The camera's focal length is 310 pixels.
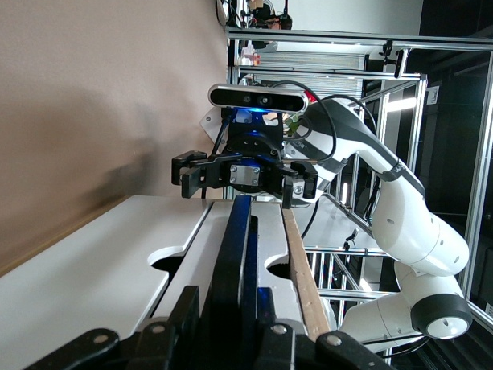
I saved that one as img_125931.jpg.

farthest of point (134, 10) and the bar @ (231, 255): Point (134, 10)
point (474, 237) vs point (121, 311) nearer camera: Point (121, 311)
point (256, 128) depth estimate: 15.4 inches
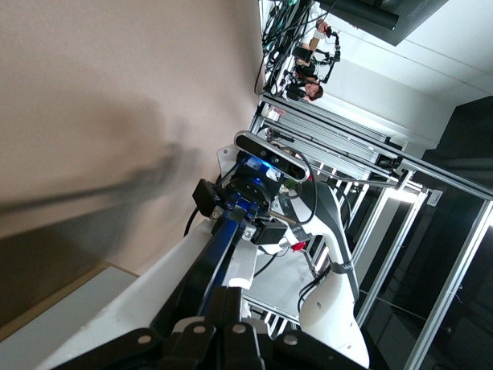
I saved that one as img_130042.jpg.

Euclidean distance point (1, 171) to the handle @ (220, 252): 6.6 inches
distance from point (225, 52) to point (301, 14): 23.8 inches
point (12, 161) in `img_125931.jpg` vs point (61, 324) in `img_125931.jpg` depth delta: 2.6 inches
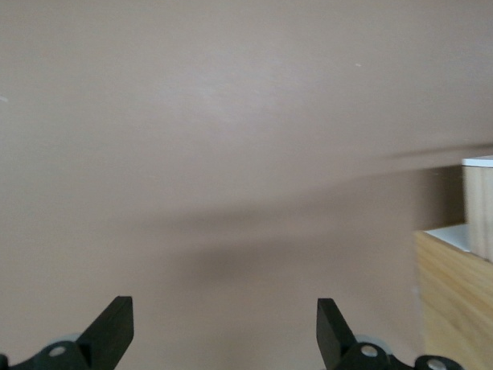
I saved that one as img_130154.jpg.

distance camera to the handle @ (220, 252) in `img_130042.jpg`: 9.1 inches
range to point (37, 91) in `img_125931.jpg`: 9.8 inches
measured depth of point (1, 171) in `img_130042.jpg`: 8.7 inches
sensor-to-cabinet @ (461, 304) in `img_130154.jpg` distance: 15.0 inches
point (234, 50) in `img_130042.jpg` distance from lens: 27.4 inches
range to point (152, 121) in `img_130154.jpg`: 16.3 inches
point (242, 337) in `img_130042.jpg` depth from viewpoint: 4.4 inches
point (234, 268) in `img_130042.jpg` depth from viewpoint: 11.8 inches
